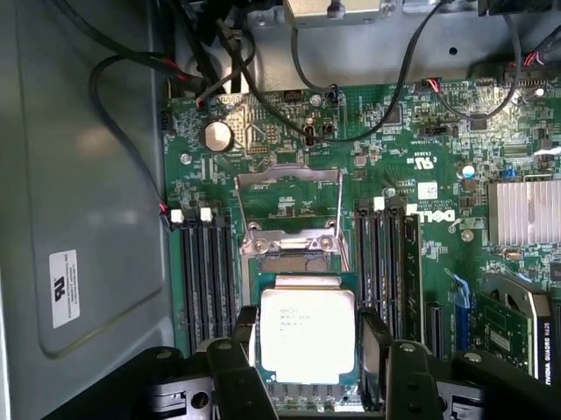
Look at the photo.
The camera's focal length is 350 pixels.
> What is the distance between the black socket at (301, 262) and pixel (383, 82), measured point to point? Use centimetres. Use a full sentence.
The black socket at (301, 262) and pixel (383, 82) sit about 14.3 centimetres from each other.
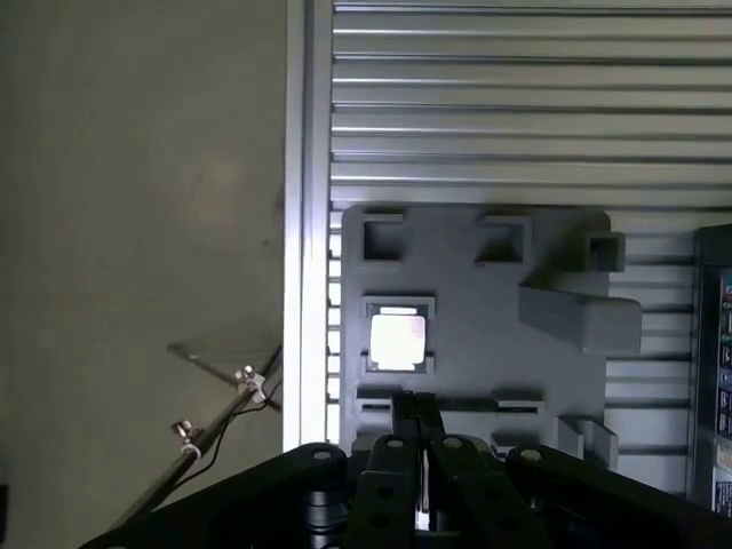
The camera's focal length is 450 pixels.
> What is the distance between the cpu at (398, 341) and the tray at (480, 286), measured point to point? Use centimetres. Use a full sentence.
The cpu at (398, 341) and the tray at (480, 286) sit about 8.0 centimetres from each other.
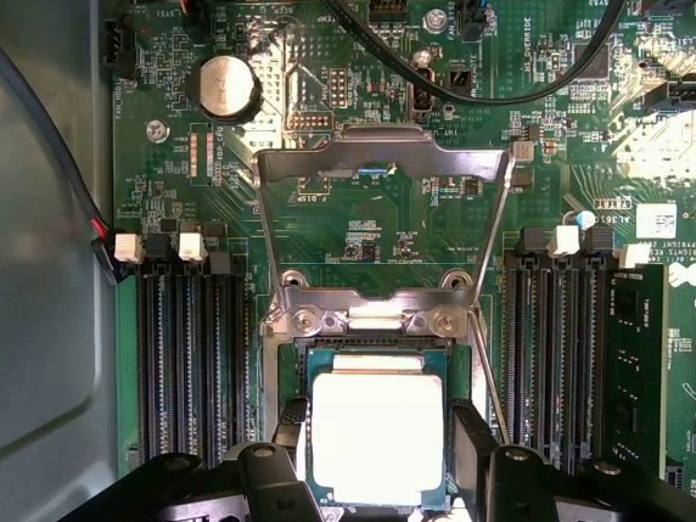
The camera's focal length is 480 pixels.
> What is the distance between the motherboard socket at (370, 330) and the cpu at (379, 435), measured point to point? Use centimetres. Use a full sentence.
The motherboard socket at (370, 330) and the cpu at (379, 435) sit about 3.3 centimetres from each other.
